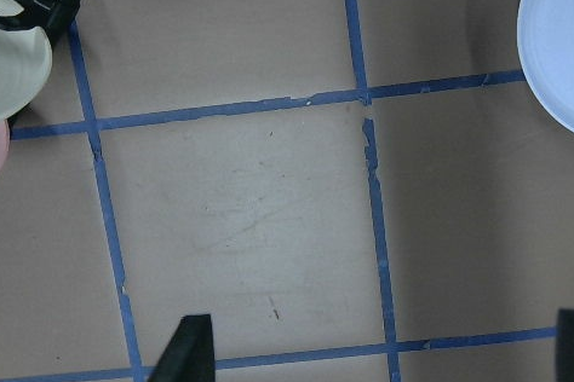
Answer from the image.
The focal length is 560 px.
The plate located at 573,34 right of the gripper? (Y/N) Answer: Y.
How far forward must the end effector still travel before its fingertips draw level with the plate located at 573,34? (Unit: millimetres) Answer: 320 millimeters.
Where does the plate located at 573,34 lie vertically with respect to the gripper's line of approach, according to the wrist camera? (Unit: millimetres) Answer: 100 millimeters up.
